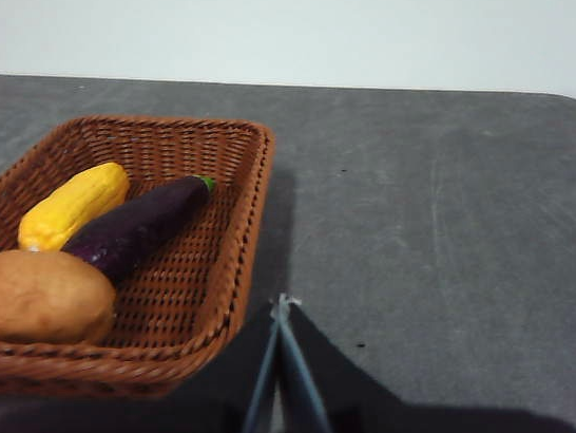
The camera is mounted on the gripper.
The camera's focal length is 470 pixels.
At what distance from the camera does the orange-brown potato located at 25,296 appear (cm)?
23.5
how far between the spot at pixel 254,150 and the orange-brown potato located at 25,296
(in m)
0.226
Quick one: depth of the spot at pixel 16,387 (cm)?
24.5
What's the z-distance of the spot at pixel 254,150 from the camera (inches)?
16.3
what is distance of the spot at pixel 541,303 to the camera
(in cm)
34.1
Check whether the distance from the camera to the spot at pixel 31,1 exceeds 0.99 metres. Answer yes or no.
No.
